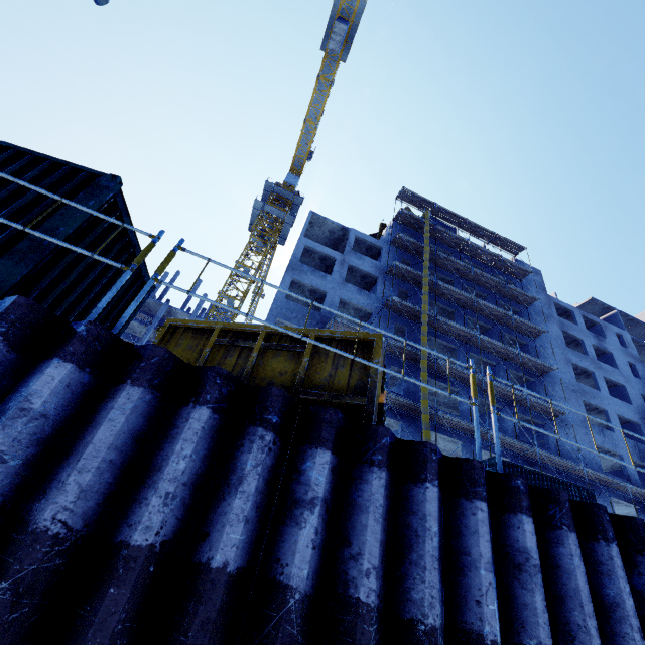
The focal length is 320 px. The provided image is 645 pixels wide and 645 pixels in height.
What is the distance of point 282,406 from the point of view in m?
2.67

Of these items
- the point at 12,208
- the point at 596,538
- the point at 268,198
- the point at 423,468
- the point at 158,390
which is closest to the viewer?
the point at 158,390

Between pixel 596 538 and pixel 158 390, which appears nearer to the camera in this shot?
pixel 158 390

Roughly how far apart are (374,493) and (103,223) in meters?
4.95

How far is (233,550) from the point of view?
2045 mm

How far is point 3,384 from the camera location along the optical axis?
220 cm

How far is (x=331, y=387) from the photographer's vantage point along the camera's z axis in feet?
13.9

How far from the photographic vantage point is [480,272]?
102ft

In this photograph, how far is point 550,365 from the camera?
2719cm

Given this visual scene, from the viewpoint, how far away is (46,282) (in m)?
3.97

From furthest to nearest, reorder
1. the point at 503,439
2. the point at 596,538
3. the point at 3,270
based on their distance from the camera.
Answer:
the point at 503,439 → the point at 3,270 → the point at 596,538

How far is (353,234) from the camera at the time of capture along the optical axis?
29.9 meters

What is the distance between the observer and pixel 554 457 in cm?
2230

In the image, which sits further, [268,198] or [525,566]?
[268,198]

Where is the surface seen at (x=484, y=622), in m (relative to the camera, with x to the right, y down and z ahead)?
(1.17, 2.18, 2.34)

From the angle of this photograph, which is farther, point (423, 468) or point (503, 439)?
point (503, 439)

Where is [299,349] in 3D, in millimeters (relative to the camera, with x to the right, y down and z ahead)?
(-328, 386, 4660)

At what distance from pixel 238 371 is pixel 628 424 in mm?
41938

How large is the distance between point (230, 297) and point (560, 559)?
1360 inches

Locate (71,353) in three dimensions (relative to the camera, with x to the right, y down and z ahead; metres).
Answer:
(-1.80, 0.22, 2.31)

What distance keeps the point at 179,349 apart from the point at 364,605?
416cm

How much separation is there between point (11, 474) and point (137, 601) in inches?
41.7

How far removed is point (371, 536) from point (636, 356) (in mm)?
48801
